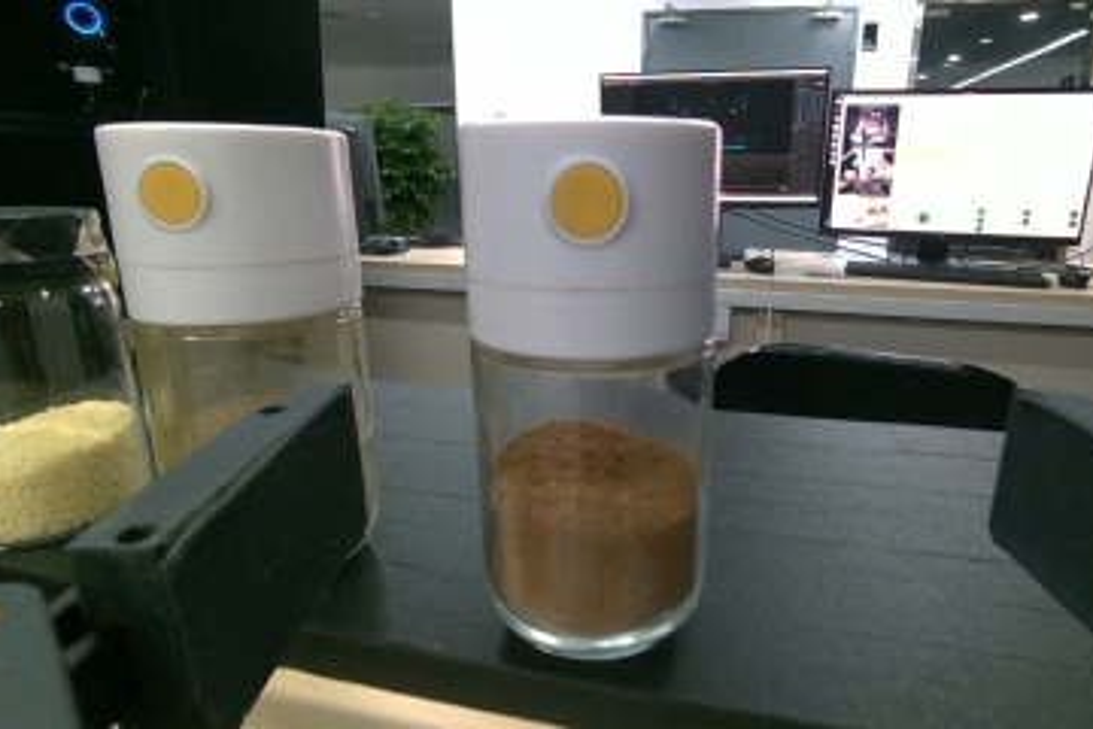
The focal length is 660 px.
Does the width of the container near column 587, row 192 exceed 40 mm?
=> Yes.
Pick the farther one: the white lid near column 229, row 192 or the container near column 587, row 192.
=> white lid
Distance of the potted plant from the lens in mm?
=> 4314
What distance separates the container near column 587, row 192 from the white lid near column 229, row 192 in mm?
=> 91
